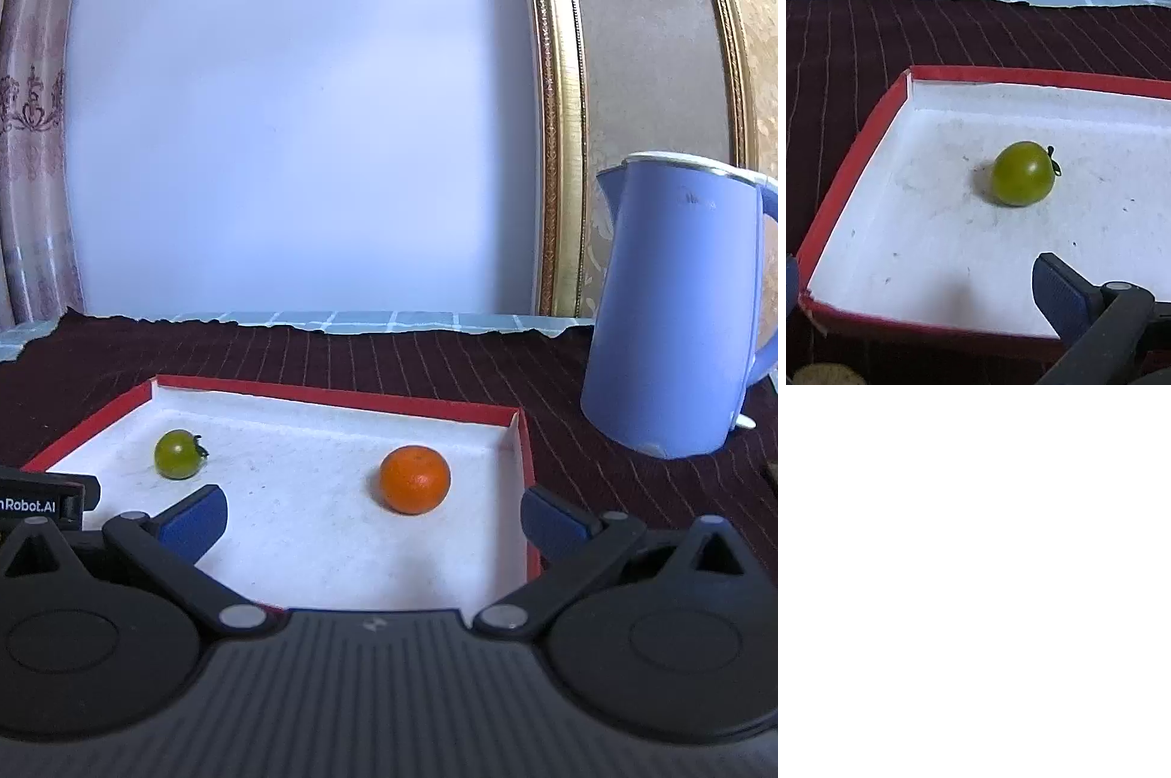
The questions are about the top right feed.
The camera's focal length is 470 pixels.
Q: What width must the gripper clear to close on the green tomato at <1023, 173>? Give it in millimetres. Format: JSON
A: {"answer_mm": 35}
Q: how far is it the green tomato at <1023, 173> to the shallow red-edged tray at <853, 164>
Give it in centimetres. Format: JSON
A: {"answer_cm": 8.7}
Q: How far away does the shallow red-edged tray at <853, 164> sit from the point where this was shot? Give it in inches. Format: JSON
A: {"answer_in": 9.6}
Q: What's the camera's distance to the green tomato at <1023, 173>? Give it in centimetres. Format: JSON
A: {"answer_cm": 23.5}
